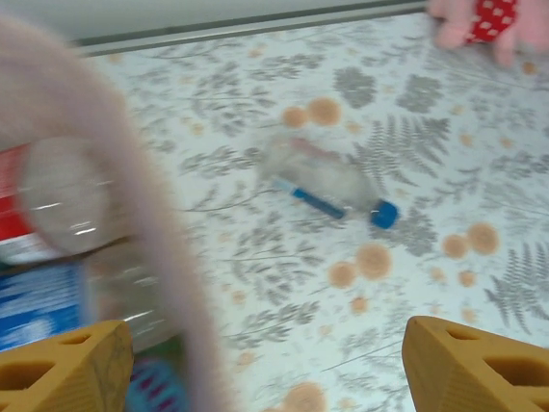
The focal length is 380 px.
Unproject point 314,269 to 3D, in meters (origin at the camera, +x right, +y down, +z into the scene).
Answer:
(0.045, 0.071, 0.434)

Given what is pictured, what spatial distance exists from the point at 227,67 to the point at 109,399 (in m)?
0.45

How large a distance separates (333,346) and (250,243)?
14.3 cm

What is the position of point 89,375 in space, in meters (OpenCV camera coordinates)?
(-0.037, 0.033, 0.073)

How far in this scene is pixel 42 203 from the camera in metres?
0.17

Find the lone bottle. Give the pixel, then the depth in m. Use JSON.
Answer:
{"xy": [331, 182], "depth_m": 0.447}

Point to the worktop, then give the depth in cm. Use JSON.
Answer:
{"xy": [495, 216], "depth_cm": 48.7}

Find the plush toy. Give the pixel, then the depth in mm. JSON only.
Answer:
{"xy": [495, 9], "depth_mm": 488}

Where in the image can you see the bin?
(153, 225)

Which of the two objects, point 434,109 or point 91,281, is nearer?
point 91,281

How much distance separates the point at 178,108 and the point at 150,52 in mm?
85

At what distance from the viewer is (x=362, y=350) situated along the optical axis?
0.42 meters

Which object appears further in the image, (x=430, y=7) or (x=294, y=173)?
(x=430, y=7)

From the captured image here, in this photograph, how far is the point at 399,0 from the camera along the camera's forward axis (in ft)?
1.88

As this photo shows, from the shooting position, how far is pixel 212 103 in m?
0.46

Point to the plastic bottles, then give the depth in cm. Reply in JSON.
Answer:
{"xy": [42, 206], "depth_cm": 17.2}

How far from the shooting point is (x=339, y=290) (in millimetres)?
432

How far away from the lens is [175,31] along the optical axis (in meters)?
0.50

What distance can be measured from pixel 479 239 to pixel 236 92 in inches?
13.82

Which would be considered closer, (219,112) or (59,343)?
(59,343)

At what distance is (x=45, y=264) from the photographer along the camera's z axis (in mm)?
186

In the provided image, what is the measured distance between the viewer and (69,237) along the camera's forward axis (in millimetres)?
181
